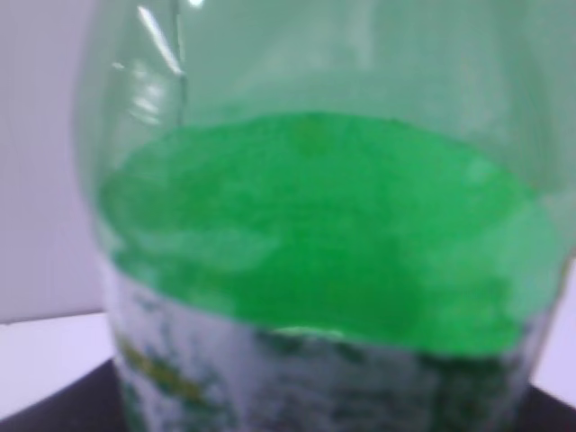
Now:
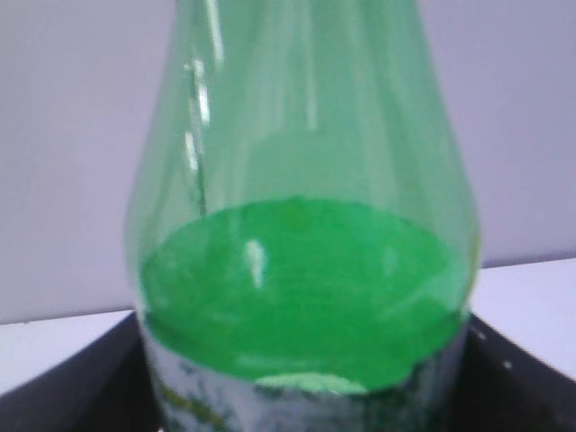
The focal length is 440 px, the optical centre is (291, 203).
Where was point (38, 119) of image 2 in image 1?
[16, 107]
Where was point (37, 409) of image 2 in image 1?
on the gripper
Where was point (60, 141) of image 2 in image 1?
[41, 131]
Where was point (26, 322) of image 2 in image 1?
[5, 324]
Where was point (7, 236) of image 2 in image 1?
out of view
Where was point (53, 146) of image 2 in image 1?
[33, 136]
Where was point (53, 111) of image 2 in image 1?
[33, 98]
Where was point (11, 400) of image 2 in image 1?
on the gripper
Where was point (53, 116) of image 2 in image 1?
[33, 104]
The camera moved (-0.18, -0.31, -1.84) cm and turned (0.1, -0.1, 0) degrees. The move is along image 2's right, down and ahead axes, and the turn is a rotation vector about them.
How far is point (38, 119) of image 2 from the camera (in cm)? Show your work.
Same point in image 1: (16, 107)
Lens distortion: small
Corrected for the turn = (16, 107) rotated by (-0.1, 0.1, 0) degrees = (17, 108)
Disparity in x = 17 - 38 = -21 px
Pixels from centre = 17 - 291 = -274 px
Depth = (focal length * move right - pixels from centre * move ahead) / disparity = (440 * (-0.18) - (-274) * (-1.84)) / (-21) = (-79.2 - 504.16) / (-21) = -583.36 / (-21) = 27.8 cm
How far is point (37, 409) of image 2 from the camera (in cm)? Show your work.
Same point in image 1: it moves with the camera, so can't triangulate
Estimated depth: about 6.5 cm
